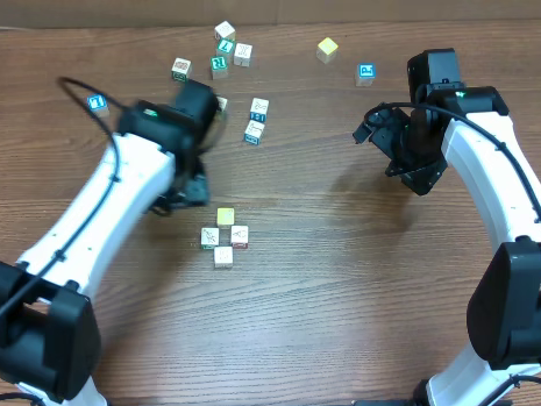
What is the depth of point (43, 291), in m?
0.460
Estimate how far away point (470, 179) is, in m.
0.562
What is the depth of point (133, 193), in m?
0.504
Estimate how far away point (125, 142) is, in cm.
53.3
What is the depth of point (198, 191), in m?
0.732
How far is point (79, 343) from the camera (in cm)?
44.4
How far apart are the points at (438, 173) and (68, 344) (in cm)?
60.0
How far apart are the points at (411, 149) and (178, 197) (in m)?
0.325
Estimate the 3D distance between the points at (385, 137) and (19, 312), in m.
0.548
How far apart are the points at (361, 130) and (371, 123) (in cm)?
1.8
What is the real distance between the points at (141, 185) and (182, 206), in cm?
22.4
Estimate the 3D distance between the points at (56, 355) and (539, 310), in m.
0.427
